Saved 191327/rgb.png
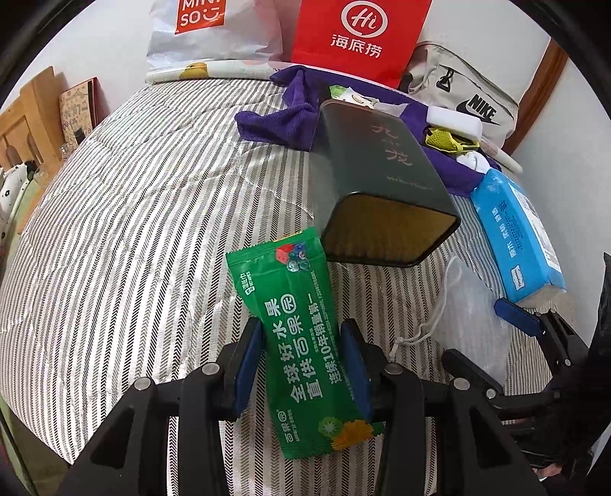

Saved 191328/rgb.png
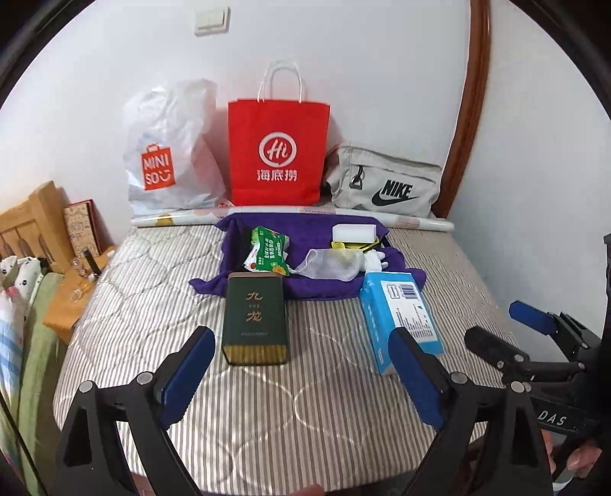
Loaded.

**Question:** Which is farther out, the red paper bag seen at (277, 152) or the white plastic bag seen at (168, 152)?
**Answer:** the red paper bag

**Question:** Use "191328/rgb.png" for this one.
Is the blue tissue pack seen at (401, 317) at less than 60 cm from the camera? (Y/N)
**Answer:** Y

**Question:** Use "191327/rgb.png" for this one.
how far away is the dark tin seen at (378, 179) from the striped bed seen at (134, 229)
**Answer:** ~16.3 cm

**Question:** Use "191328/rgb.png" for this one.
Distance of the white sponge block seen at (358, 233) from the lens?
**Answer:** ~42.4 cm

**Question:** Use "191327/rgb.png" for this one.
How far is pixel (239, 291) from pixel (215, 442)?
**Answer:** ~8.7 cm

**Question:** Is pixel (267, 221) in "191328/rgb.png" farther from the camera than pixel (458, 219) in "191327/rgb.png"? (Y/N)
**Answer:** Y

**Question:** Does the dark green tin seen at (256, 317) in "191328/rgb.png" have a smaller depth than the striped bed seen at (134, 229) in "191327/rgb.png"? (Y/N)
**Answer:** N

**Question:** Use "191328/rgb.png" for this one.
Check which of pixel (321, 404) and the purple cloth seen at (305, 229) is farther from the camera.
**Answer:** the purple cloth seen at (305, 229)

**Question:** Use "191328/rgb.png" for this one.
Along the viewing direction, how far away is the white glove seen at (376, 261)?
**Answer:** ~41.2 cm

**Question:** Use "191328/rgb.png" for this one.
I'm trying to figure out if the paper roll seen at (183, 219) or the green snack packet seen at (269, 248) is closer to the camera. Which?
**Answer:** the green snack packet

